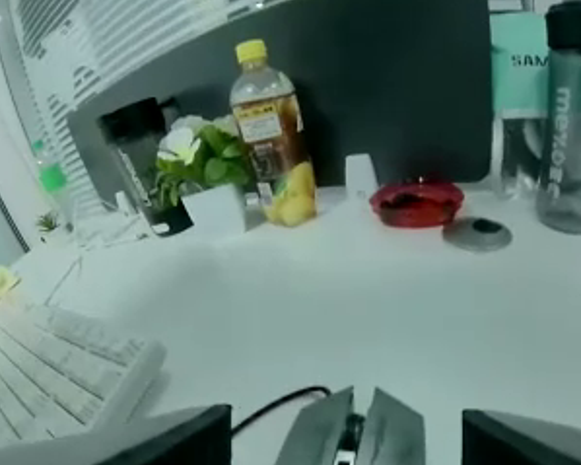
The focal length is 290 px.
- Does the camera see the point at (x=222, y=156) at a greater distance than the point at (x=144, y=174)? Write 1 for yes and 0 for no.
- 0
- I want to know how far the point at (x=148, y=345) is from the camera. I need it in cm.
- 18.4 centimetres
- Which is farther from the spot the photo was taken from, the point at (x=337, y=26) or the point at (x=98, y=228)?
- The point at (x=98, y=228)
- Is the point at (x=424, y=228) out past 10 centimetres from the camera? Write 1 for yes and 0 for no.
- 1
- What depth does the camera see the point at (x=257, y=271) at (cm)?
- 28.8 centimetres
